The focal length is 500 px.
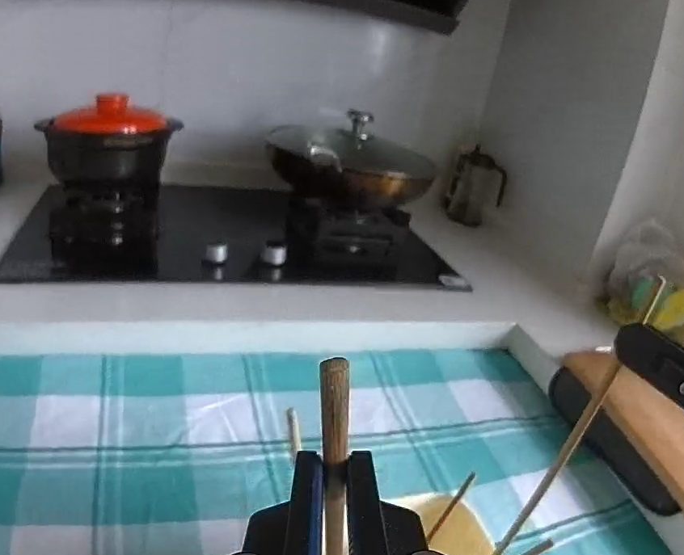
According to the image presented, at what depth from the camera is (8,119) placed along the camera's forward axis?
2.823 feet

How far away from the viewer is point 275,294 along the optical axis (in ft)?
2.254

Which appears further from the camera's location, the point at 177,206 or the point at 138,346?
the point at 177,206

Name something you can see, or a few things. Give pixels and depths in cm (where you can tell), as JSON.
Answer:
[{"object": "red-lidded pot", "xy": [106, 143], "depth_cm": 66.7}, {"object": "teal checked cloth", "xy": [49, 491], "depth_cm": 37.9}, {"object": "wok", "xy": [349, 167], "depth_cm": 75.6}, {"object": "dark-tipped wooden chopstick", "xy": [335, 402]}]

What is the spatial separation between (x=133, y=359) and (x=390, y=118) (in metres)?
0.845

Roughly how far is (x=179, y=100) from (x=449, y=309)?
70.8 centimetres

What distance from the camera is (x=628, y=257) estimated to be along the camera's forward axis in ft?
2.771

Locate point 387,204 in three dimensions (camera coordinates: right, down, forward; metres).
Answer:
(0.077, -0.125, 0.845)

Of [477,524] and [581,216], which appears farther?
[581,216]

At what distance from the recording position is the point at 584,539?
45.4 cm

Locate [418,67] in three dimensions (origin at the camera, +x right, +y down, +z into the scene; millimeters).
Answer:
(183, -508, 1118)

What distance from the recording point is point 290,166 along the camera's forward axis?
808 mm

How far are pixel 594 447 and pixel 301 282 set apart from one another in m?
0.474

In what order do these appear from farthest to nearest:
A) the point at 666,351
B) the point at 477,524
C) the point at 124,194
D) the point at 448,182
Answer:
the point at 448,182
the point at 124,194
the point at 477,524
the point at 666,351

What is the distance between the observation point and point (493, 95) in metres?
1.174

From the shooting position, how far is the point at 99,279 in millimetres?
619

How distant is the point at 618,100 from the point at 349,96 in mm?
589

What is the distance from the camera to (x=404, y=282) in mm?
802
